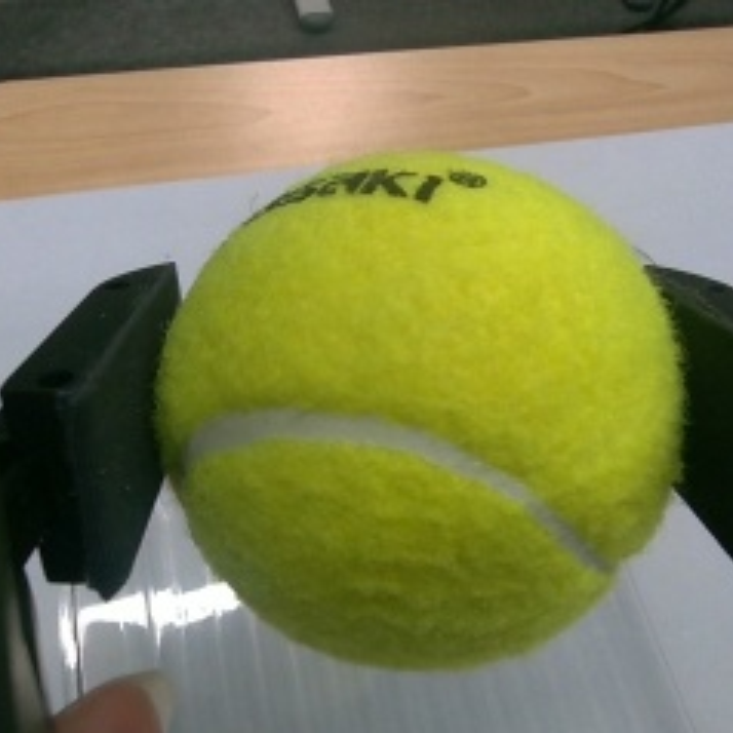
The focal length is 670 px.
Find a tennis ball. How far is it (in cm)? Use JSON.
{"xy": [420, 380], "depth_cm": 7.0}
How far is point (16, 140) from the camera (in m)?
0.319
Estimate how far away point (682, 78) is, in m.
0.389
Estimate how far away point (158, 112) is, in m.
0.336
